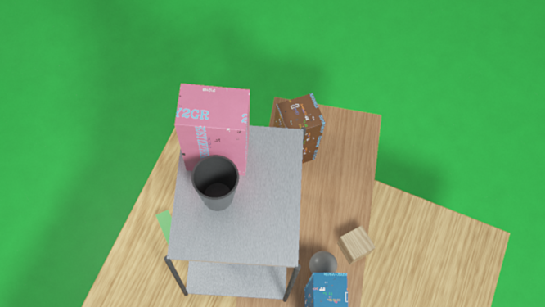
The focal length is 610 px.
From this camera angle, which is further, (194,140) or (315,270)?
(315,270)

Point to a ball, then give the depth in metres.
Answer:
(323, 263), 1.204 metres

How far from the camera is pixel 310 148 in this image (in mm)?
1272

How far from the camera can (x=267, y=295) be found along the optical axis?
4.015 feet

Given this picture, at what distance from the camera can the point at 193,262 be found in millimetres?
1242

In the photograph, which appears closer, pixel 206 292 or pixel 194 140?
pixel 194 140

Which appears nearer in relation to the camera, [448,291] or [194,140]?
[194,140]

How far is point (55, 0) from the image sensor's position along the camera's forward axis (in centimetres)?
219.8

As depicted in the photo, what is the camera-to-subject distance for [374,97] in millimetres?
2105

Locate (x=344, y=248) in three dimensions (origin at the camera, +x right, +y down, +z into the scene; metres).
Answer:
(0.146, 0.193, 1.243)

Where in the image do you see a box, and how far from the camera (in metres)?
[326, 304], 1.064 metres

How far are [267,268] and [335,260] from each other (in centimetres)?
13.9

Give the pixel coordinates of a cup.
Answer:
(215, 181)

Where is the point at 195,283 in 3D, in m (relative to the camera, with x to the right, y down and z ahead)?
(-0.153, 0.260, 1.226)

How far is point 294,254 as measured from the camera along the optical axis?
0.935 meters

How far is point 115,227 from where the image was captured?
1.898 m

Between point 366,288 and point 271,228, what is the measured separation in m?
0.389

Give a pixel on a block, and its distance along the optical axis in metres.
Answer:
(356, 245), 1.225 metres

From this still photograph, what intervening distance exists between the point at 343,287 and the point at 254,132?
1.045 feet

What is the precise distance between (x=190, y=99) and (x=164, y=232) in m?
0.491

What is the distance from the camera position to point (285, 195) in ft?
3.183
